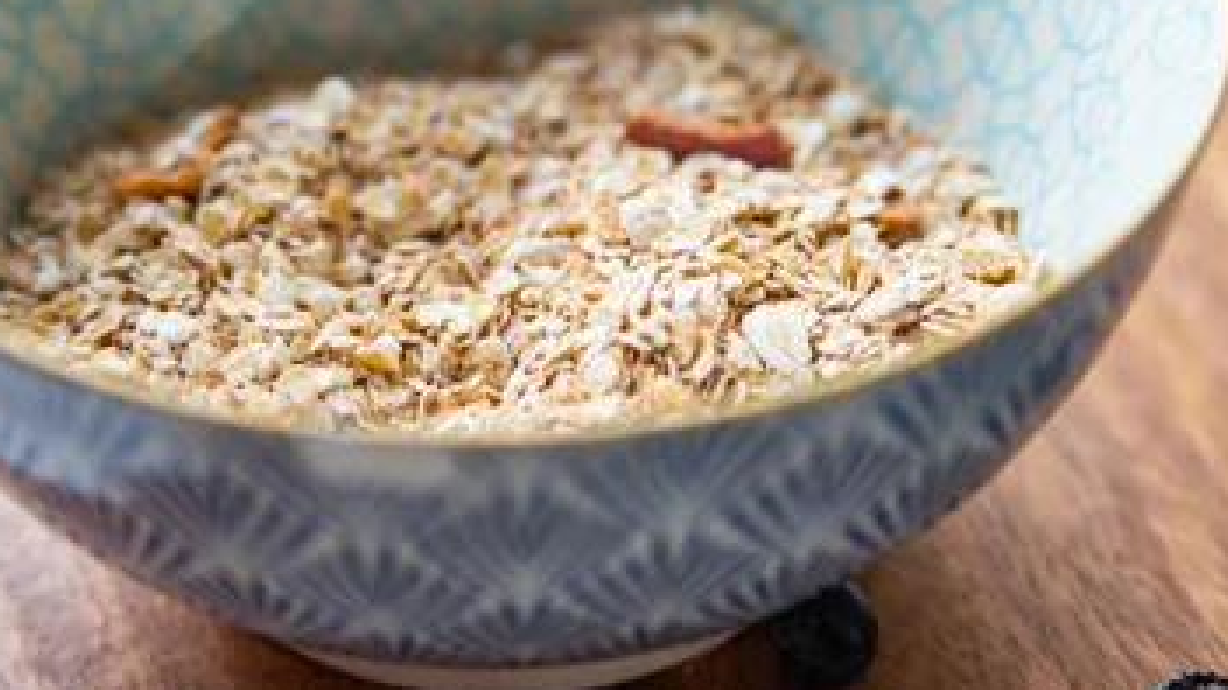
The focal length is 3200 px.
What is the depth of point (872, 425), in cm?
27.9
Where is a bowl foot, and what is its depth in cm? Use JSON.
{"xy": [516, 677], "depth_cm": 31.2}
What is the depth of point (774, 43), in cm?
38.3
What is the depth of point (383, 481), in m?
0.27
